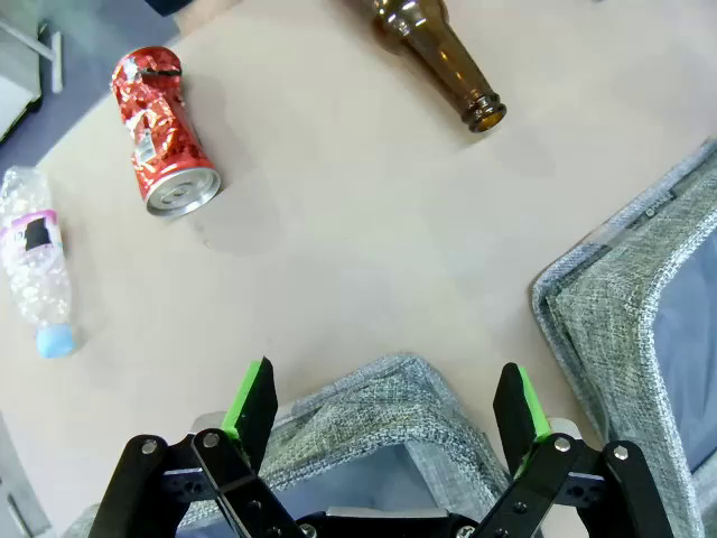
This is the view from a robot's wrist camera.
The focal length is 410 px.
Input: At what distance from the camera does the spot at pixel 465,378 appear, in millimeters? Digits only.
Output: 231
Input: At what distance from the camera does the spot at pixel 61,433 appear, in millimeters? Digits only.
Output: 271
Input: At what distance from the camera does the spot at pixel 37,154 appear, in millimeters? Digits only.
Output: 1414
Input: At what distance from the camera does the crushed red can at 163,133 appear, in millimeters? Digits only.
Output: 225
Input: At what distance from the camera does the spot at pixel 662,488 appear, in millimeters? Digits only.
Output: 130
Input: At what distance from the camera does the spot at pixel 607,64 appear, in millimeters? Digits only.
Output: 231
